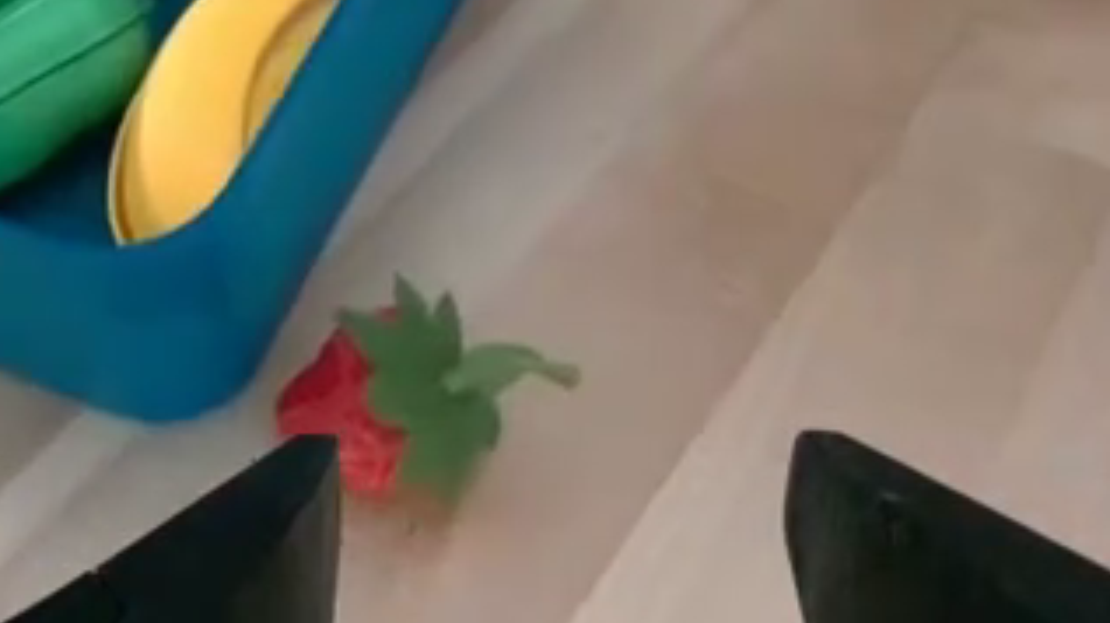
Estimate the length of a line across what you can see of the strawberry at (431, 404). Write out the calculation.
Physical size ≈ 3.2 cm
Opposite edges: (342, 328), (486, 451)
Size in the image = √((486 - 342)² + (451 - 328)²) = 189 px
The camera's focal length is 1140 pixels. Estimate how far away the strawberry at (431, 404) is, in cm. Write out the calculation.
Depth = focal length × physical size / size in the image = 1140 × 3.2 / 189 = 19.3 cm
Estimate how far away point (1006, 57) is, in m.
0.274
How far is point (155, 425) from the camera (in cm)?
20.8
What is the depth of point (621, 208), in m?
0.242
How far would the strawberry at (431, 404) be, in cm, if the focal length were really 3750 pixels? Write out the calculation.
Depth = focal length × physical size / size in the image = 3750 × 3.2 / 189 = 63.5 cm
